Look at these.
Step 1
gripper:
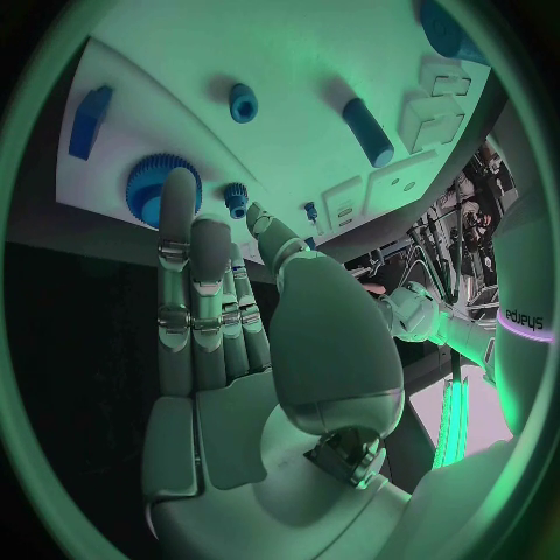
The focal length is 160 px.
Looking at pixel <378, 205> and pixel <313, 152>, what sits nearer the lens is pixel <313, 152>.
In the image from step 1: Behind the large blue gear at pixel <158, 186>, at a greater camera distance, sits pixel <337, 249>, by 34cm.
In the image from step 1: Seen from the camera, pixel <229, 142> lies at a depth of 9cm.
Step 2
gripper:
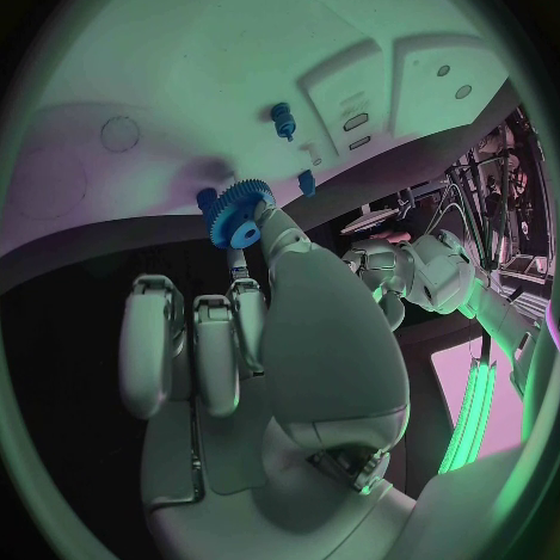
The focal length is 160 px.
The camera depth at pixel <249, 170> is 15cm.
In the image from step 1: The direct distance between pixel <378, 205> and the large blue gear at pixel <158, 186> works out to 30cm.
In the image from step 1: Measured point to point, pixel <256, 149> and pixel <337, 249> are 37cm apart.
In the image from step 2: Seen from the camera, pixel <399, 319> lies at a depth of 19cm.
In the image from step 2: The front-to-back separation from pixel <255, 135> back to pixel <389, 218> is 122cm.
